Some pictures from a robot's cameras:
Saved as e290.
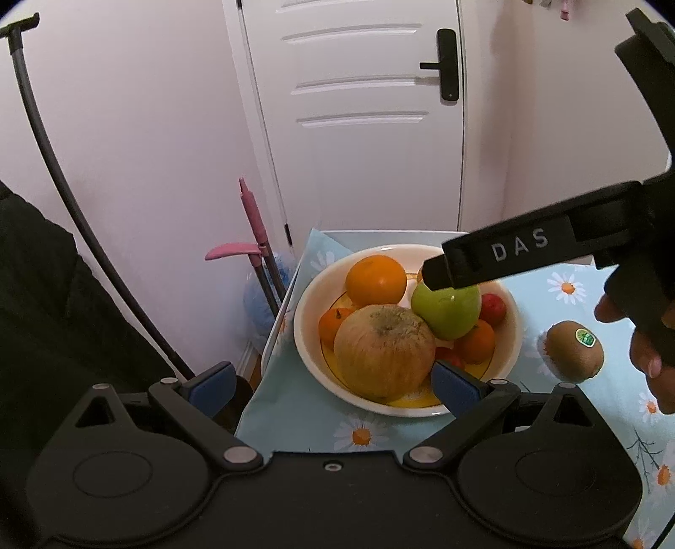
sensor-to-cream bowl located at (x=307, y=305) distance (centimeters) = 29.5
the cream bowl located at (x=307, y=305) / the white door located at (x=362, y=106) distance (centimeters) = 101.6
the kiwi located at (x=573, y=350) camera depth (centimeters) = 21.1
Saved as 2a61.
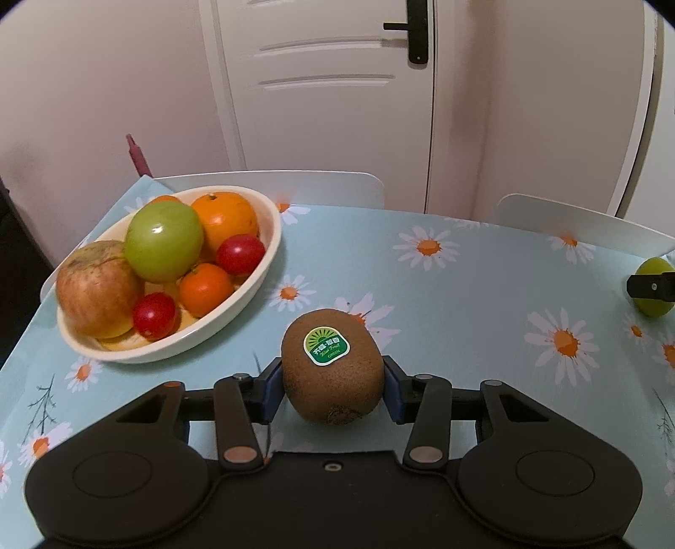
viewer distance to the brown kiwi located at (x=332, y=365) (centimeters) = 12.4
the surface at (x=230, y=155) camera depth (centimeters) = 123.3
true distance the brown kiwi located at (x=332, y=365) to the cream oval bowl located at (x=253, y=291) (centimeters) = 9.5
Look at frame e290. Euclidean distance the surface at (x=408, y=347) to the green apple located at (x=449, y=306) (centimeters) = 4.7
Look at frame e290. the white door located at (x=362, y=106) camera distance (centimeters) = 101.7
